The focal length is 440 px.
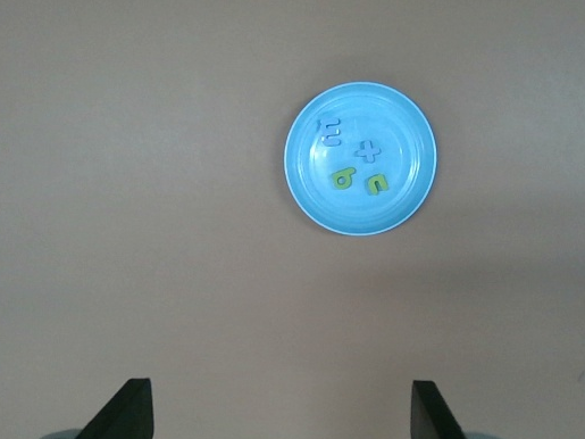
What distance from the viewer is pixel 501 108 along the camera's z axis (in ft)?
1.92

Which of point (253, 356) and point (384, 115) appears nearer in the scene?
point (384, 115)

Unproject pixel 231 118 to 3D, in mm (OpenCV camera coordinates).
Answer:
(-83, -137, 611)

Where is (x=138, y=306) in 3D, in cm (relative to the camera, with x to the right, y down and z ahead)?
(-22.7, 12.8, 65.1)

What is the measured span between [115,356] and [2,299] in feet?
0.61

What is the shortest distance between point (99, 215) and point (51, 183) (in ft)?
0.26

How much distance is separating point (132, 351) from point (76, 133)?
12.80 inches

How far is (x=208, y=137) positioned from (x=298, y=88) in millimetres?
139

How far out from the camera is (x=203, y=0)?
0.60 meters

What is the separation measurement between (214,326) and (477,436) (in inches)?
16.78

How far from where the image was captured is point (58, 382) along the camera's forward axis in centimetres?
67.3

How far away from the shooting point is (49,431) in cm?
68.4

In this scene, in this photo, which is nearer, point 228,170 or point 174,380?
point 228,170

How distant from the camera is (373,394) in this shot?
64.1cm

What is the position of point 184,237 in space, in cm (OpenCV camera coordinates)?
(-15.4, 2.5, 63.4)

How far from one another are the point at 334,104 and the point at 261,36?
0.13 metres

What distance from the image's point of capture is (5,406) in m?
0.68

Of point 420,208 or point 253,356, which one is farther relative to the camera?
point 253,356

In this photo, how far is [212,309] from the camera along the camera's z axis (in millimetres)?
643

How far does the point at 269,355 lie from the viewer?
0.65 meters

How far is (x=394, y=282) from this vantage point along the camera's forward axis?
62.0cm
